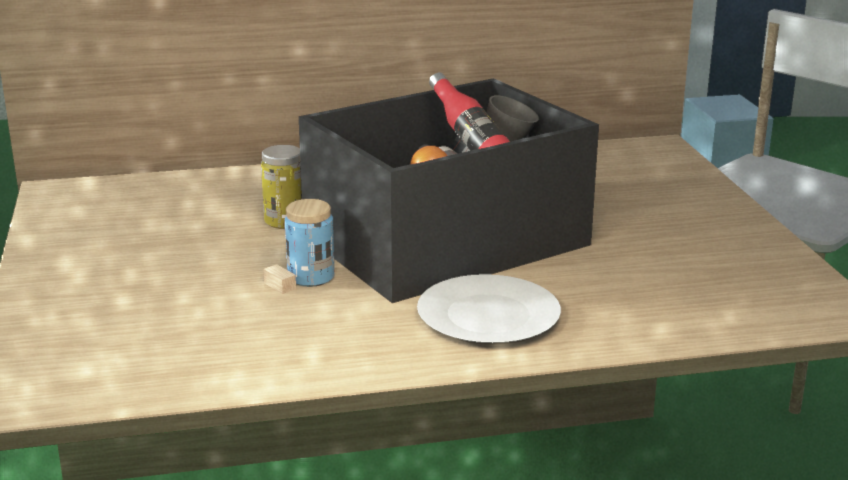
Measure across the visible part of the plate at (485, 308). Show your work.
Real size ≈ 21.5 cm
Endpoints: (418, 308), (559, 308)
Size in pixels = 559 - 418 = 141 px
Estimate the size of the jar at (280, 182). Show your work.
Real size ≈ 14.6 cm
Endpoints: (279, 145), (283, 228)
Size in pixels = √((283 - 279)² + (228 - 145)²) = 83 px
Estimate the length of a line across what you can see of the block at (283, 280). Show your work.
Real size ≈ 6.1 cm
Endpoints: (263, 269), (295, 288)
Size in pixels = √((295 - 263)² + (288 - 269)²) = 37 px
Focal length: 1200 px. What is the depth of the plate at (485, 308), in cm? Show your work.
Depth = focal length × real size / size in pixels = 1200 × 21.5 / 141 = 183.0 cm
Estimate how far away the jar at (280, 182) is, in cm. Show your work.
Depth = focal length × real size / size in pixels = 1200 × 14.6 / 83 = 211.1 cm
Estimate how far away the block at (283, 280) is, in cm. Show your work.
Depth = focal length × real size / size in pixels = 1200 × 6.1 / 37 = 197.8 cm
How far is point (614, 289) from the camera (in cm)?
191.5
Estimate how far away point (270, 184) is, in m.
2.088
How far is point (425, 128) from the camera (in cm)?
214.5
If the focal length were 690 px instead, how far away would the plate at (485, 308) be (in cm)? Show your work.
Depth = focal length × real size / size in pixels = 690 × 21.5 / 141 = 105.2 cm
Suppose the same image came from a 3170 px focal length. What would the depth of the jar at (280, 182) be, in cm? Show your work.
Depth = focal length × real size / size in pixels = 3170 × 14.6 / 83 = 557.6 cm
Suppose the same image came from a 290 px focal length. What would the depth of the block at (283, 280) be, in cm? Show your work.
Depth = focal length × real size / size in pixels = 290 × 6.1 / 37 = 47.8 cm
